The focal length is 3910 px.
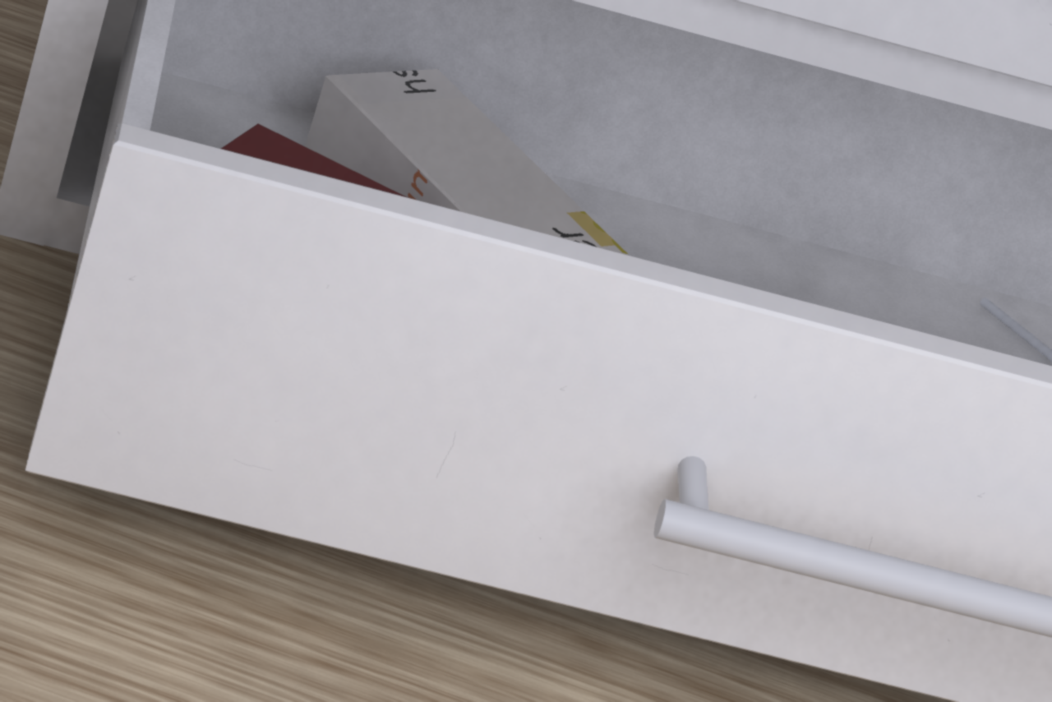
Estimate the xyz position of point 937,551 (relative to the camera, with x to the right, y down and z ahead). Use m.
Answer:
(0.116, 0.056, 1.099)

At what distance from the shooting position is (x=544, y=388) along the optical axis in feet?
3.521

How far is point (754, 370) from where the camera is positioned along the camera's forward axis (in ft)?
3.509

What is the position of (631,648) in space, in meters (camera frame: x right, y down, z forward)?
(0.031, 0.086, 1.136)

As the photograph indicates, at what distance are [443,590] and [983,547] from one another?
157mm

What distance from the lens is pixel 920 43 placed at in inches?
46.50

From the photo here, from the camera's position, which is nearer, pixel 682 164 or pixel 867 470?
pixel 867 470

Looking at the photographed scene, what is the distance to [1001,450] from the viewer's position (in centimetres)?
108.2

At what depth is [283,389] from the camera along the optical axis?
1.074m

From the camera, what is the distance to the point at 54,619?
1.067 meters

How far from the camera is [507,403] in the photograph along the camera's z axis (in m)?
1.076

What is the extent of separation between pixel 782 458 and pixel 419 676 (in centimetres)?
11.8

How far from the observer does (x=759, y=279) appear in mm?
1307

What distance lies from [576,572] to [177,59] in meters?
0.290

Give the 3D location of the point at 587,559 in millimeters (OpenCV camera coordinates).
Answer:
(17, 59, 1102)

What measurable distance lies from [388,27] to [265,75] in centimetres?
4.5

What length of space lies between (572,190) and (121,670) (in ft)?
1.071

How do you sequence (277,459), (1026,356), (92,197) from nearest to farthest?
(277,459) → (92,197) → (1026,356)

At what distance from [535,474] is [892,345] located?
106 mm

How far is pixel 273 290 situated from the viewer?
1058mm

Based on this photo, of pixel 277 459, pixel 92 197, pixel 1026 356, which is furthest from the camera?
pixel 1026 356

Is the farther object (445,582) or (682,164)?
(682,164)
